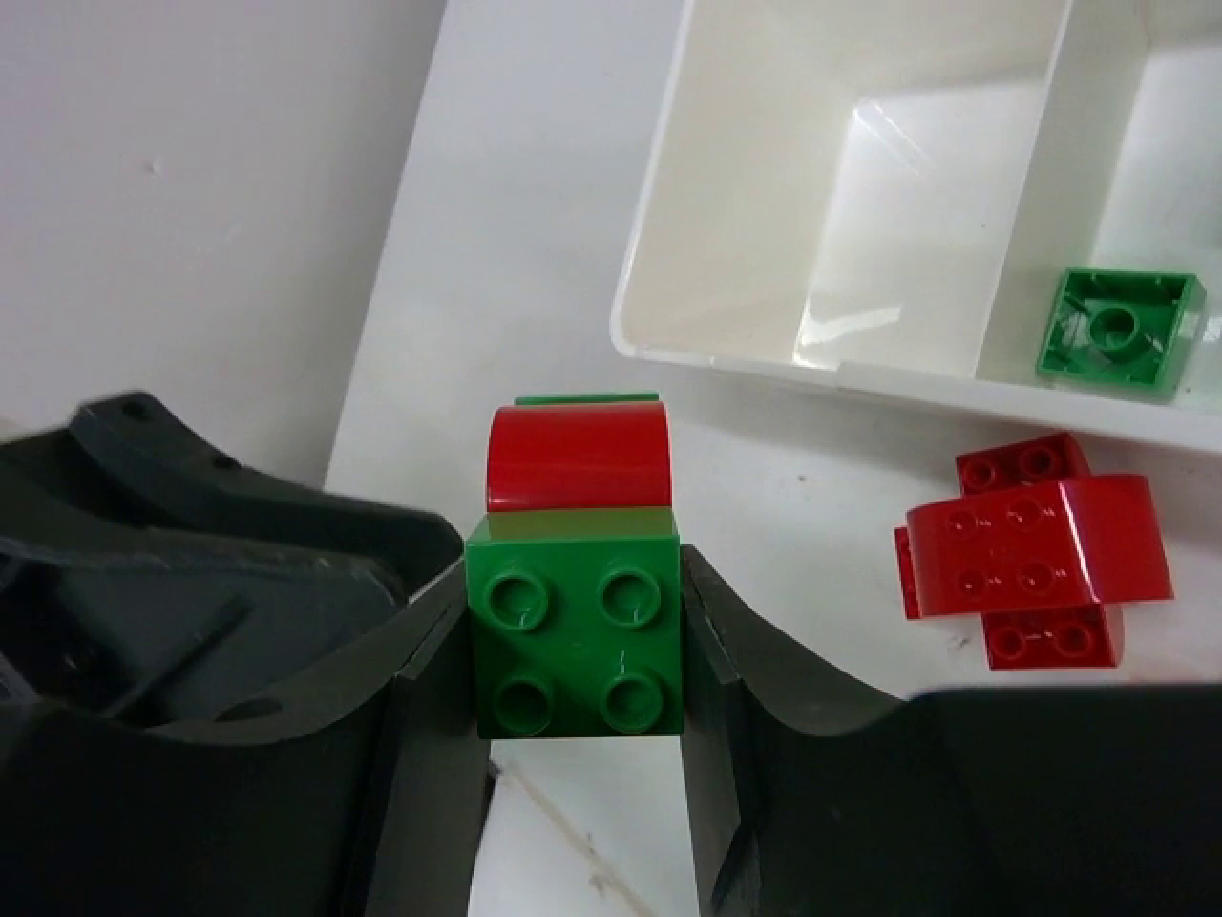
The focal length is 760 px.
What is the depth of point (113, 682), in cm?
17.6
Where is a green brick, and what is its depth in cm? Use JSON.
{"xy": [569, 587], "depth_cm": 11.2}
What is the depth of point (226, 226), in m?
0.619
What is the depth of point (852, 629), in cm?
28.4
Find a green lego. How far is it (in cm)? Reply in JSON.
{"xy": [1121, 325], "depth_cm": 21.2}
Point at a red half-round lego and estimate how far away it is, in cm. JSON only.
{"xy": [558, 457], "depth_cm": 13.0}
